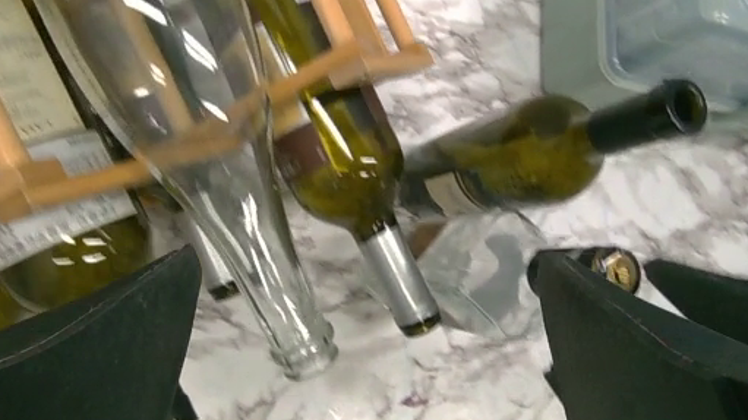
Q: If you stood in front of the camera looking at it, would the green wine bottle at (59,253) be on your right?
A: yes
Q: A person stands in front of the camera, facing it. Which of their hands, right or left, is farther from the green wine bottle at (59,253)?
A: left
